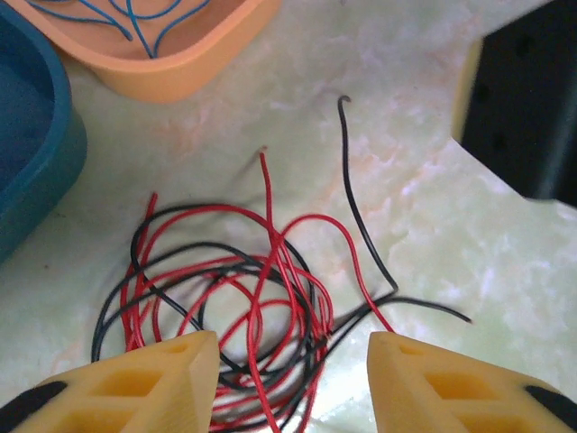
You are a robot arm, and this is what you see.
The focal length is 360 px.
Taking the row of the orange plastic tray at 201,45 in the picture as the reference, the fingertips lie below it.
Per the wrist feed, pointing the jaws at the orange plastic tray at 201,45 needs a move up.
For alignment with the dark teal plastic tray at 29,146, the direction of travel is left.
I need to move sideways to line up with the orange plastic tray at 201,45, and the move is 1.8 inches left.
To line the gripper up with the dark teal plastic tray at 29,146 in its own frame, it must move 0.3 inches up.
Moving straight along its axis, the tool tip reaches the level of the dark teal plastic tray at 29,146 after 4.9 inches.
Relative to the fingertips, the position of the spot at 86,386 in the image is lower.
